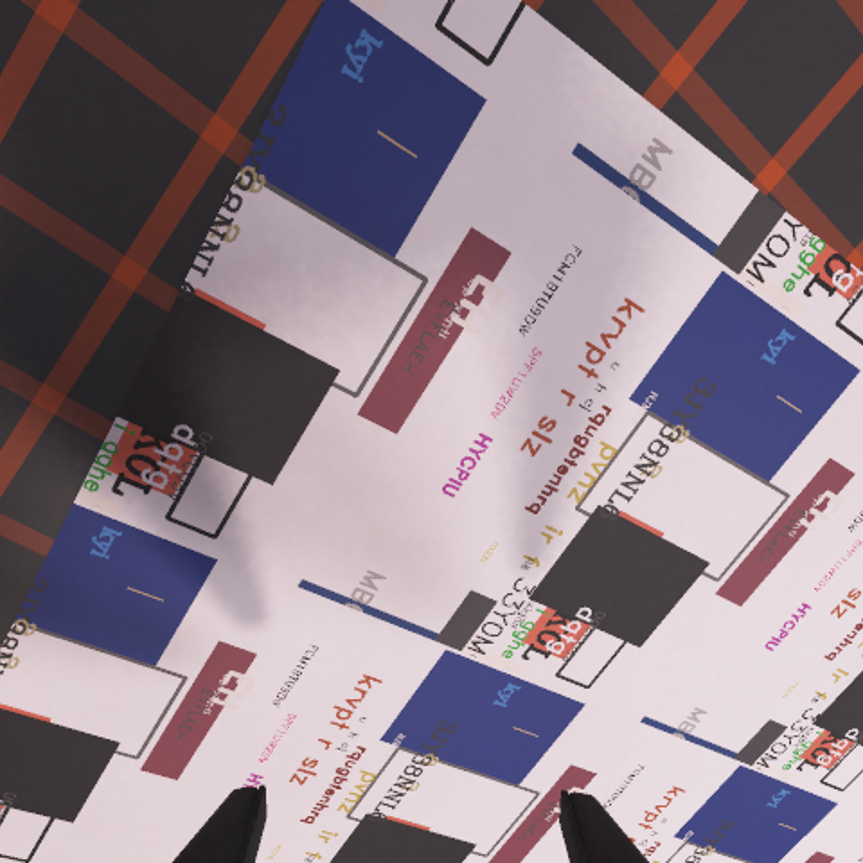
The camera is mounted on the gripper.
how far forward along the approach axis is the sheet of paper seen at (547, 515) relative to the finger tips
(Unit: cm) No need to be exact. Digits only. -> 3
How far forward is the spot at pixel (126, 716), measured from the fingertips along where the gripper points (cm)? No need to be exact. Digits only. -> 2
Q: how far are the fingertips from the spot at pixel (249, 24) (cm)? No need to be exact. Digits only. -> 13
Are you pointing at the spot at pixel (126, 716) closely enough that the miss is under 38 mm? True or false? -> False
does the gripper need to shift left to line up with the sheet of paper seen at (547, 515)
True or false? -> False
